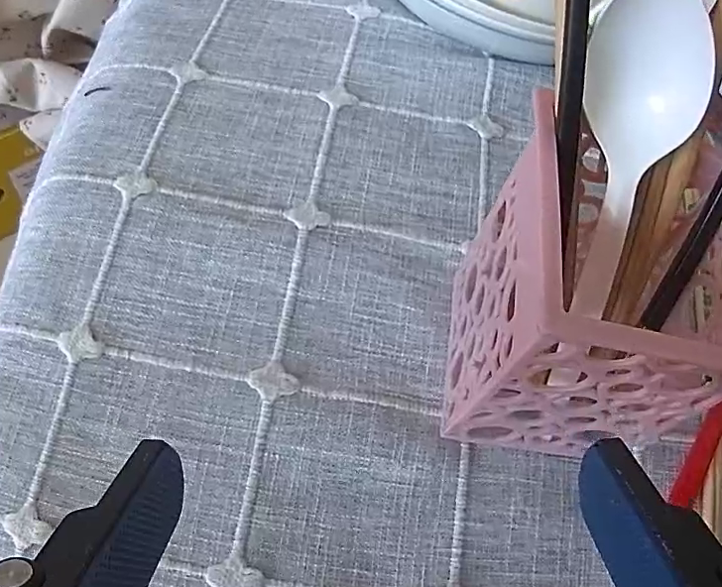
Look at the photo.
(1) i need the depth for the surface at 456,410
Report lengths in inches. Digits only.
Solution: 7.6
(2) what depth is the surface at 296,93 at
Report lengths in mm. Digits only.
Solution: 274
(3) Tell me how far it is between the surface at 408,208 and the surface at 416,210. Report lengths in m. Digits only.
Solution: 0.003
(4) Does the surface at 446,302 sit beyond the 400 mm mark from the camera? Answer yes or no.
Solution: no
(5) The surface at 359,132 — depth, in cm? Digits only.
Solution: 26.8
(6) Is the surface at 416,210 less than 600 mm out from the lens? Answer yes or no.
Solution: yes
